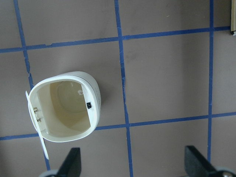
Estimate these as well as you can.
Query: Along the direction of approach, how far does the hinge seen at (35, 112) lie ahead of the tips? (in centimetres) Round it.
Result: 16
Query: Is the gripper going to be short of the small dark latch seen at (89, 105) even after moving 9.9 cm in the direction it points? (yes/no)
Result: Yes.
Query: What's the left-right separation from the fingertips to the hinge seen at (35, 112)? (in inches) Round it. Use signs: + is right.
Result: -7
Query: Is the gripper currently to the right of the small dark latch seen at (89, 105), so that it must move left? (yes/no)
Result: Yes.
